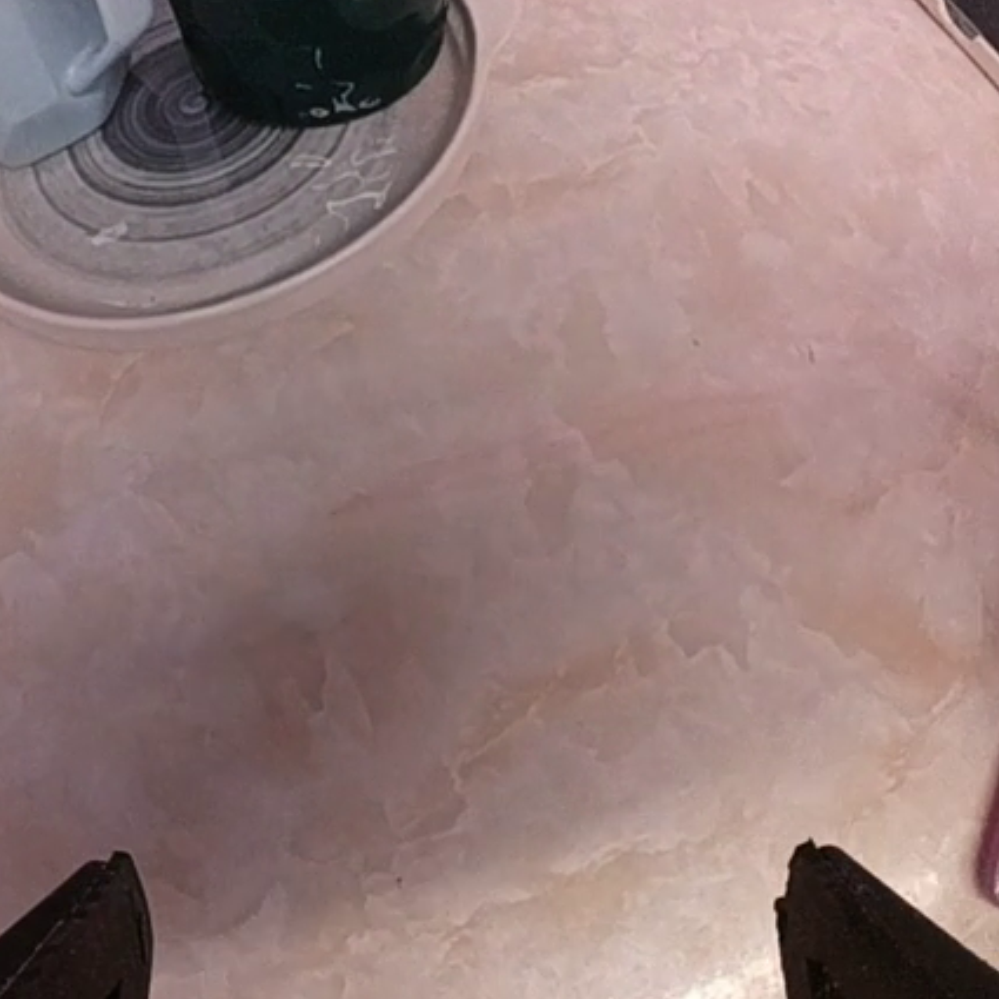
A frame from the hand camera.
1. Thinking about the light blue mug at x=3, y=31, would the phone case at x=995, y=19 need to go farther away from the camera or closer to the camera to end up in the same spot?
closer
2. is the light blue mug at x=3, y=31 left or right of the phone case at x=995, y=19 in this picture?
left
